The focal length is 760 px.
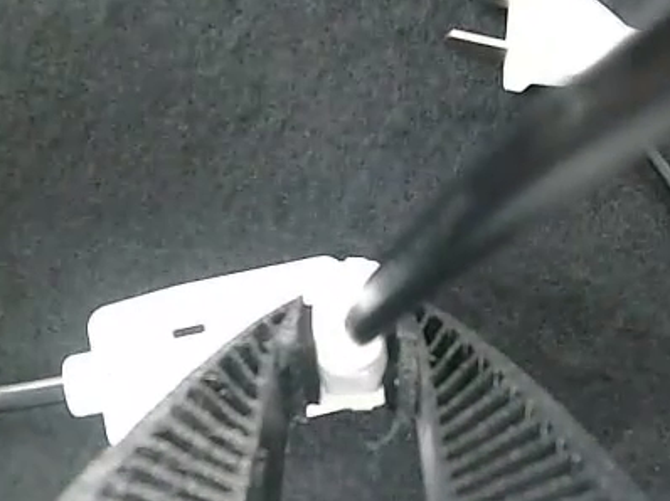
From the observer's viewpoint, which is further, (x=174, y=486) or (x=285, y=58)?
(x=285, y=58)

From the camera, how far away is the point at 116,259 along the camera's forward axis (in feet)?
0.551

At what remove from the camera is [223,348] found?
114 millimetres

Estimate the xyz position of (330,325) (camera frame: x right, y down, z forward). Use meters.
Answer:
(-0.001, 0.012, 0.123)

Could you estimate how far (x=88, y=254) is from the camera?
16.8 cm

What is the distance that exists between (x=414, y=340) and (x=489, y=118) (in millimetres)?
65

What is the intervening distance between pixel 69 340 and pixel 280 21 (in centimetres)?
8.2

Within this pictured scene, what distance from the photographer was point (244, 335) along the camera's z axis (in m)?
0.118

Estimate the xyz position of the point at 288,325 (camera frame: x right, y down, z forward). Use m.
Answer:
(-0.007, 0.012, 0.121)

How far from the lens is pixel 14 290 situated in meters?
0.169

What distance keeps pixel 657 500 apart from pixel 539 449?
3.29 inches

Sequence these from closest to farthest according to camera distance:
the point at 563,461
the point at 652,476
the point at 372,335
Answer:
the point at 563,461, the point at 372,335, the point at 652,476

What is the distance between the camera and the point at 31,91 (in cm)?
17.0

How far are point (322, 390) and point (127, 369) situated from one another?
4.2 cm

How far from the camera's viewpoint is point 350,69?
0.544ft

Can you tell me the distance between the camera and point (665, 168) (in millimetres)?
159

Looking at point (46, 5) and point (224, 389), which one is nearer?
point (224, 389)
